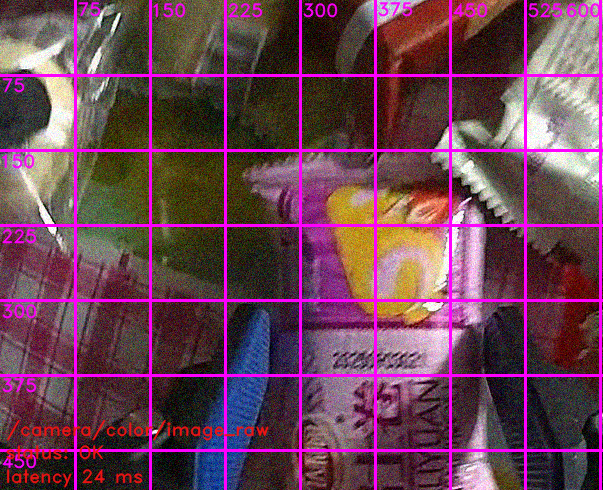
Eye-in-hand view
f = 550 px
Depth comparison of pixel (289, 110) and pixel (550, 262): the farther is pixel (289, 110).
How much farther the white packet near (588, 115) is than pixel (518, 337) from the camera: 0.022 m.
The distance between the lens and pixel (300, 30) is 0.158 m.
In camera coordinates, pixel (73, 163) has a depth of 0.156 m.
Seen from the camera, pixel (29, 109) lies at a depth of 0.132 m.
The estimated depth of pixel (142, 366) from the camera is 0.168 m.
